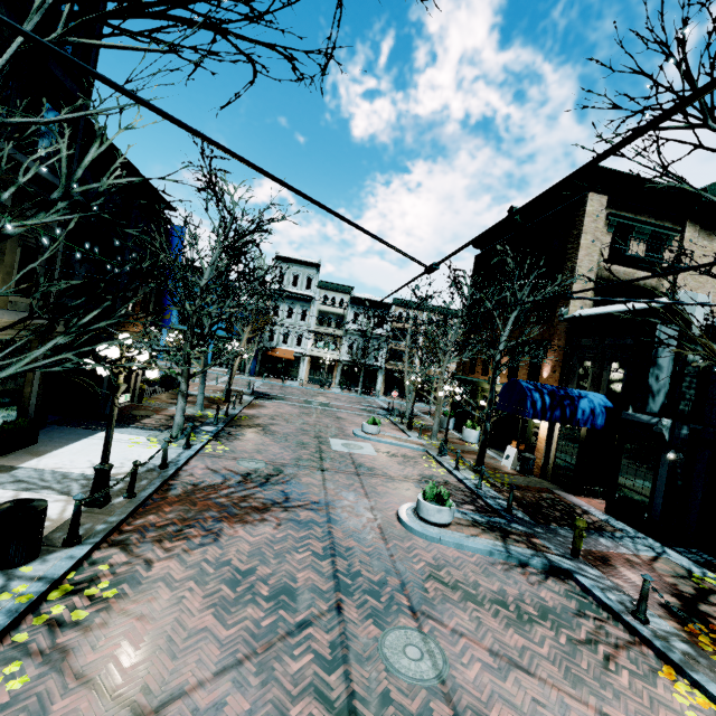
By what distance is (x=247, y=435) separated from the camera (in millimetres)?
15641

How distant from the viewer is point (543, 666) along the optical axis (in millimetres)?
5488

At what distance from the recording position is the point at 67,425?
40.9 ft

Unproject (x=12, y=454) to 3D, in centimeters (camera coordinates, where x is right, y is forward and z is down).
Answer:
(-906, 940, 254)

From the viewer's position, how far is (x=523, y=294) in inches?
605

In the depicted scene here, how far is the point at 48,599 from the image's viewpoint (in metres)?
5.15

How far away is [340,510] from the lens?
9.73 m

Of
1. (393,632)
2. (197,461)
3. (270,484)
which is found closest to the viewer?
(393,632)

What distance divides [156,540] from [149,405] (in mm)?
12323

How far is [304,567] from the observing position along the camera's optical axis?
6934 mm

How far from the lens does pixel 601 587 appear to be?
7.77 metres

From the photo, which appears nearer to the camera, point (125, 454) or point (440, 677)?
point (440, 677)

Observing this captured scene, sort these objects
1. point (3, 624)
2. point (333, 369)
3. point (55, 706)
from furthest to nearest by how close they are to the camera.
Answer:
point (333, 369) > point (3, 624) > point (55, 706)

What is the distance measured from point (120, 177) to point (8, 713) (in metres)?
15.0

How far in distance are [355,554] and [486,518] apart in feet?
15.6

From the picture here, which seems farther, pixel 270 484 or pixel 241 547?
pixel 270 484

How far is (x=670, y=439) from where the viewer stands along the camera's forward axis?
11.0 metres

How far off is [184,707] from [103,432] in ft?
35.9

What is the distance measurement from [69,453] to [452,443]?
58.0 feet

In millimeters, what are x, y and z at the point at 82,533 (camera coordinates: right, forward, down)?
(-5079, 6594, 3225)

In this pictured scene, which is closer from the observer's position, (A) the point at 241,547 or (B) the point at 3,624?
(B) the point at 3,624

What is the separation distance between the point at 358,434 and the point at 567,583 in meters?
12.0

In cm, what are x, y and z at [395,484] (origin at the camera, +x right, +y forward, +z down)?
(131, 1254, 445)
